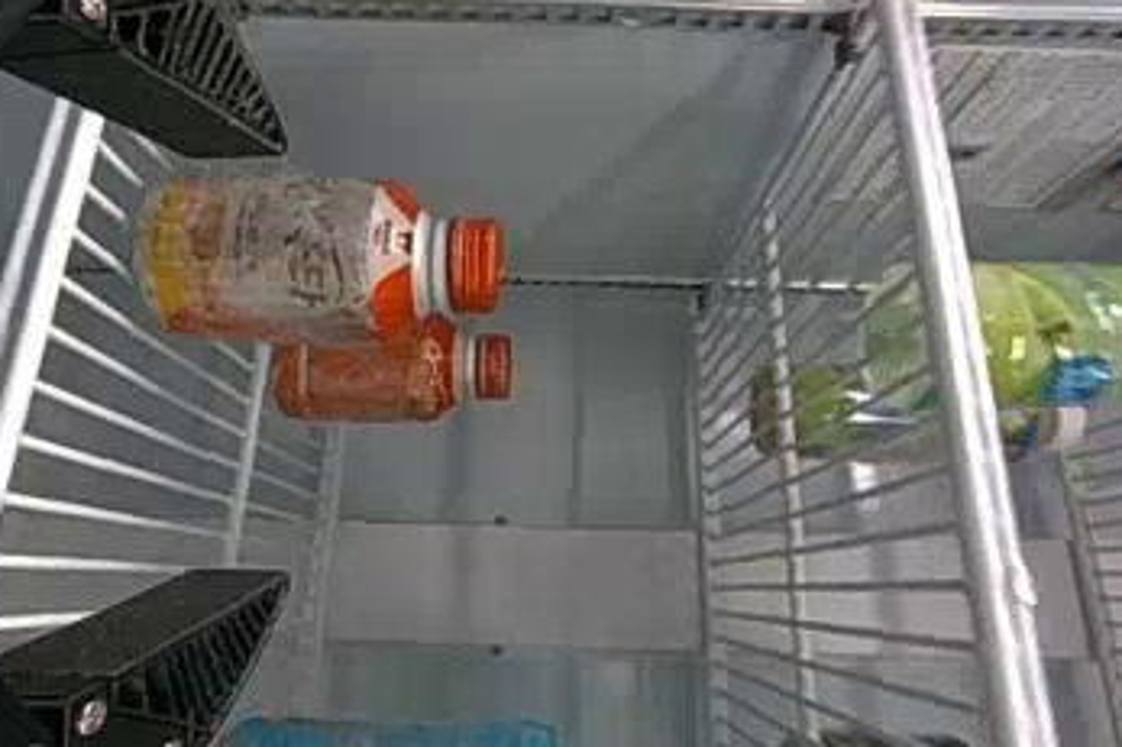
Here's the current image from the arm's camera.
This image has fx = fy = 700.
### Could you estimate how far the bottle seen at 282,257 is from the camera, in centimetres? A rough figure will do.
25 centimetres.

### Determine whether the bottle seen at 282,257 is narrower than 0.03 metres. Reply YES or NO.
NO.

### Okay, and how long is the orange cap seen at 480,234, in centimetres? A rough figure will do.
3 centimetres.

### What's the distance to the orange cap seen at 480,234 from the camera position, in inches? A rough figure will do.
11 inches.

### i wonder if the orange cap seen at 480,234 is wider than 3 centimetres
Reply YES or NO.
NO.

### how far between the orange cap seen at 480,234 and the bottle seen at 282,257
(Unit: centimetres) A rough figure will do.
7 centimetres.

